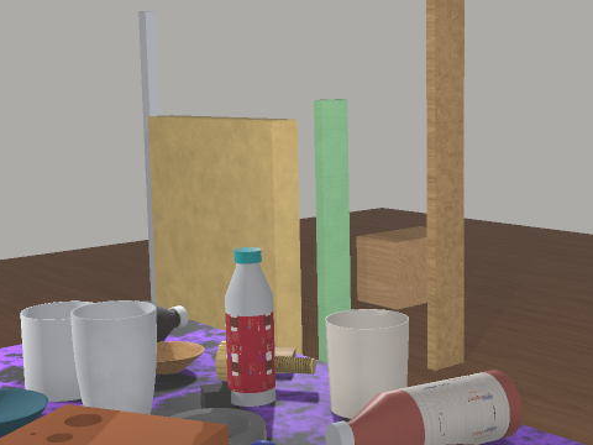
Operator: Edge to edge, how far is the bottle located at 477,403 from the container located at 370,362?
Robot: 6.6 centimeters
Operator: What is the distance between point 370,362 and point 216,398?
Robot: 16.8 centimeters
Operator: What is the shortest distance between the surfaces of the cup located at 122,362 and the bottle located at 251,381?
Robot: 8.9 centimeters
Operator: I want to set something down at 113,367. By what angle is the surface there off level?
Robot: 86°
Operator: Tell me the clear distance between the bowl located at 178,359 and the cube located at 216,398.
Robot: 11.8 centimeters
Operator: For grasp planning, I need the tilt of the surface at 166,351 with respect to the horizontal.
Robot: 41°
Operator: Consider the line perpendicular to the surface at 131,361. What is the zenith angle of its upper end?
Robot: 86°
